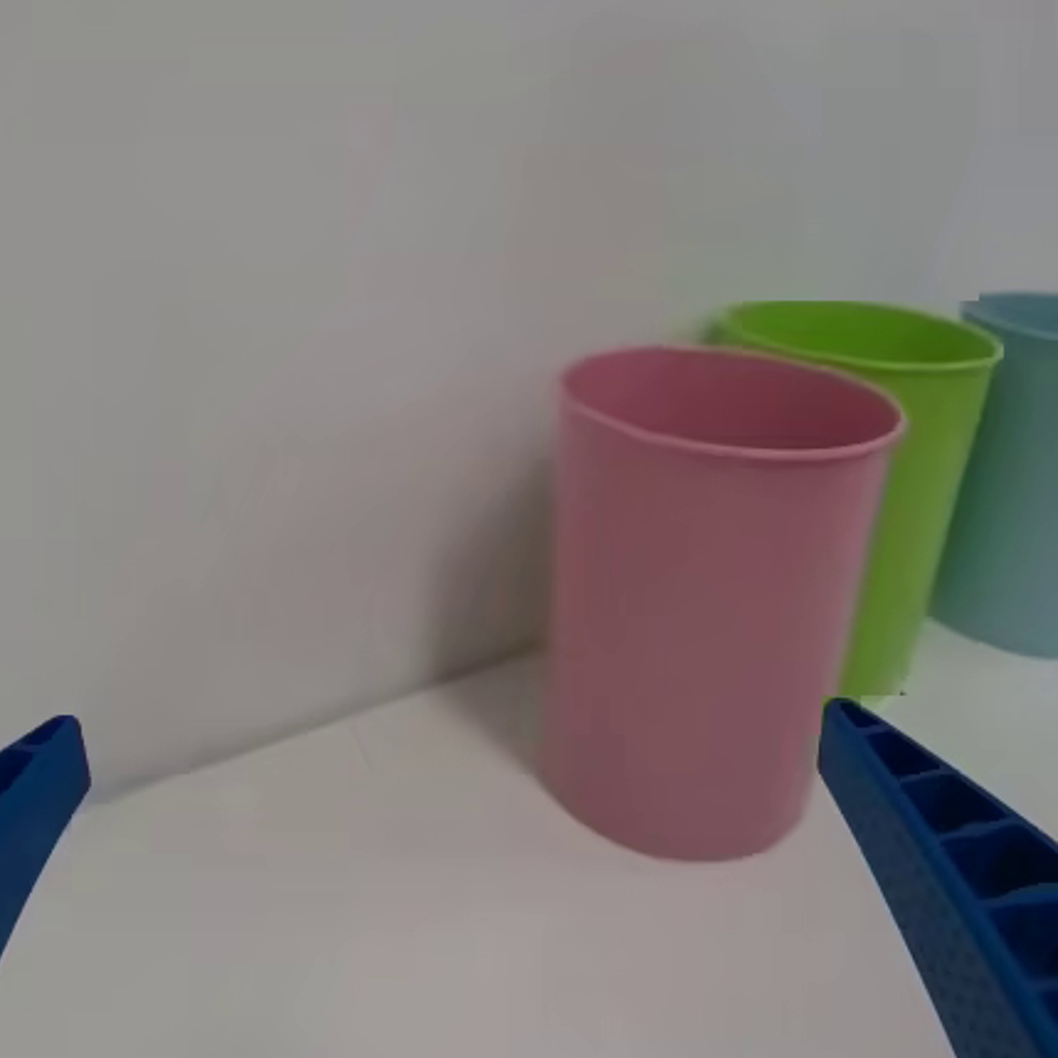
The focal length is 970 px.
The longest side of the pink bin at pixel <713, 595> is approximately 26.5 cm.
Side to side, the width of the pink bin at pixel <713, 595> is about 14.2 cm.
